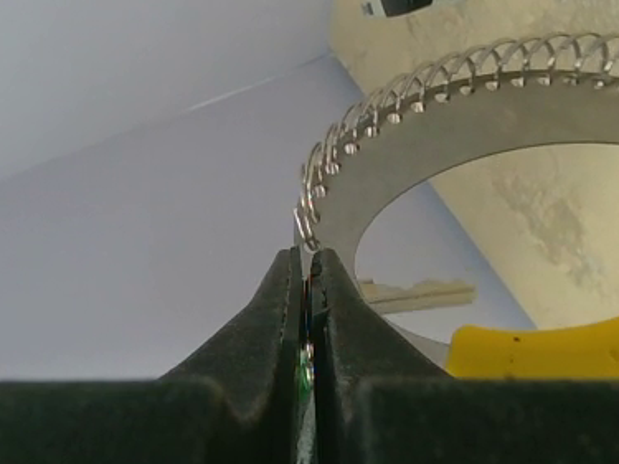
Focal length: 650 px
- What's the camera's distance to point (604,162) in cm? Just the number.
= 51.4
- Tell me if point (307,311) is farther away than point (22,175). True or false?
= False.
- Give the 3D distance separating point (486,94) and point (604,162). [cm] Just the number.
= 39.6
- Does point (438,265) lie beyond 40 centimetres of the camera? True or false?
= True.
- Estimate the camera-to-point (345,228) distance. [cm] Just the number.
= 17.2
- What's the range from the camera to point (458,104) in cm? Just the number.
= 16.7
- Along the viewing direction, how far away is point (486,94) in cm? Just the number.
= 16.8
